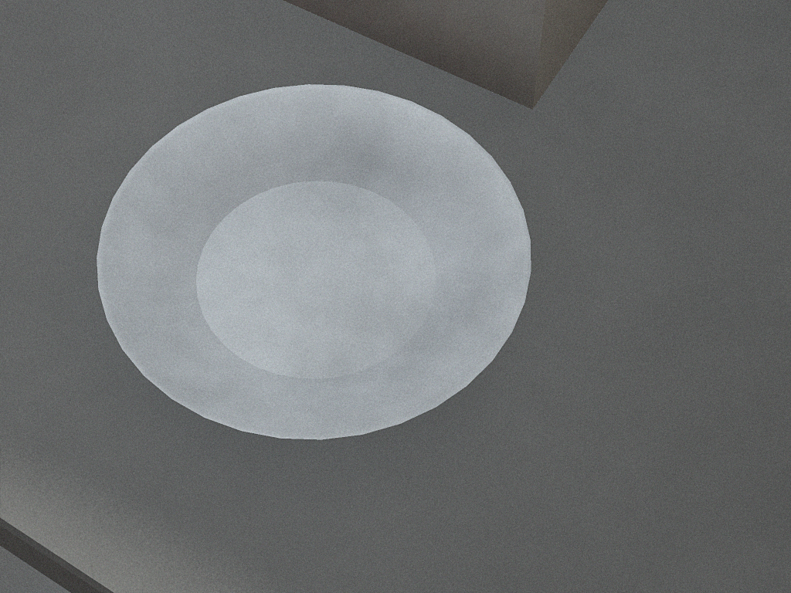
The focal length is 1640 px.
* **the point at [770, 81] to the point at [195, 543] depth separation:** 13.0 centimeters.
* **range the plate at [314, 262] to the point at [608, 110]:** 15.7 centimeters.
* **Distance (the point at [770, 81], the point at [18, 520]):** 38.6 centimeters.
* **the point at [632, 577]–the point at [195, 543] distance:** 16.5 centimeters.
